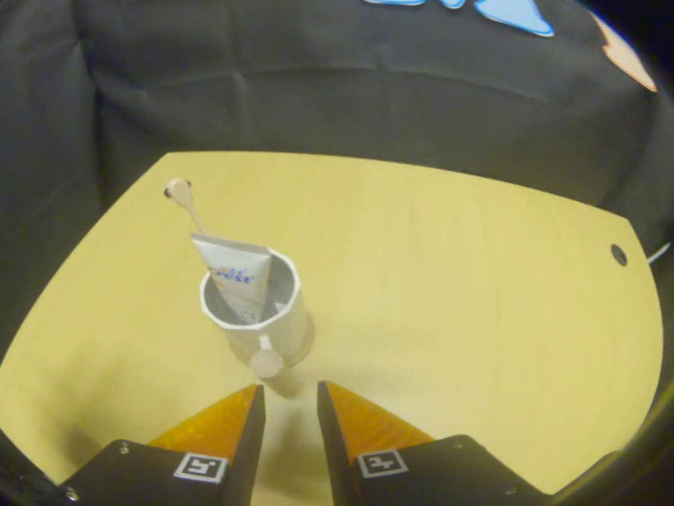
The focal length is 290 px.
How far from the camera would you say the wooden desktop located at (448, 283) is? (in inches)
14.0 inches
How far off is the wooden desktop located at (448, 283) from pixel (311, 359)? (in inches)
8.0 inches
Of pixel (182, 372) and pixel (129, 234), which is a longer way from the camera?
pixel (129, 234)
which is nearer, pixel (79, 276) or pixel (311, 359)
pixel (311, 359)
